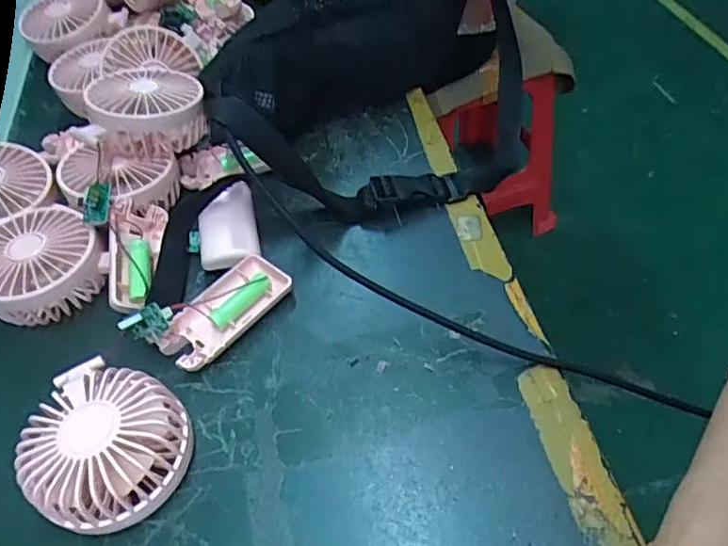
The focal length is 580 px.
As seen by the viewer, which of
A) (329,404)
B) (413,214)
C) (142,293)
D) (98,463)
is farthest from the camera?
(413,214)

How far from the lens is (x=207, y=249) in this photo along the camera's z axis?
44.6cm

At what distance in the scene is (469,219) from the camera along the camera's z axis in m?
0.46

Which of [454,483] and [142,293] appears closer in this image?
[454,483]

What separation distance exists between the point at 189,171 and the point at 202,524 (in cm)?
30.3

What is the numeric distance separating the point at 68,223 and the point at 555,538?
0.39 meters

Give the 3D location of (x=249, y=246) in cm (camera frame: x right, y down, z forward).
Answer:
(-8.7, -2.0, 44.7)

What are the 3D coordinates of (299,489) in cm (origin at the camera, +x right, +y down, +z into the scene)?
(-3.7, 12.6, 33.8)

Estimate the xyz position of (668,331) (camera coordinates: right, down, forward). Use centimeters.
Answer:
(86.1, 16.7, 158.4)

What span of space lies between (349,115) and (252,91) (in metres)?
0.11

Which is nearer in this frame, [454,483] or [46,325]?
[454,483]

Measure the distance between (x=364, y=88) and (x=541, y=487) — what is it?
395 mm

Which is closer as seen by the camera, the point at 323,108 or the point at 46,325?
the point at 46,325

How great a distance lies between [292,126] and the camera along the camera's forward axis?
52.6 cm

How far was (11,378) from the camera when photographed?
41.2 centimetres

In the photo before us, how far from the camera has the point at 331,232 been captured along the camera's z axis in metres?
0.46

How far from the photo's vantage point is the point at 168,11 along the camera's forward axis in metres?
0.56

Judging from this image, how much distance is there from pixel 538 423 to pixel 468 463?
0.165 feet

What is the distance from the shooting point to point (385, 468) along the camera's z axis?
1.114 feet

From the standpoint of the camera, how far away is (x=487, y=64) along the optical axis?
3.445 ft

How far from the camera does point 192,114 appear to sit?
46.7cm

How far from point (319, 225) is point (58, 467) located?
0.789 ft

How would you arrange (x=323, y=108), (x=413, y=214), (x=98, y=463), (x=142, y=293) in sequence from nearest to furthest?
(x=98, y=463)
(x=142, y=293)
(x=413, y=214)
(x=323, y=108)
